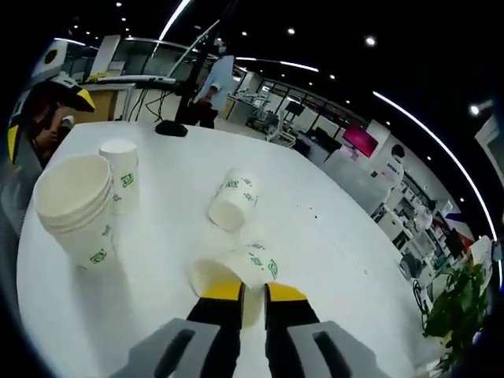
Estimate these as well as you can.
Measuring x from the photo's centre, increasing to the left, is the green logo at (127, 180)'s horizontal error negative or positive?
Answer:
positive
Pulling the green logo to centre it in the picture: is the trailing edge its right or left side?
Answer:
left
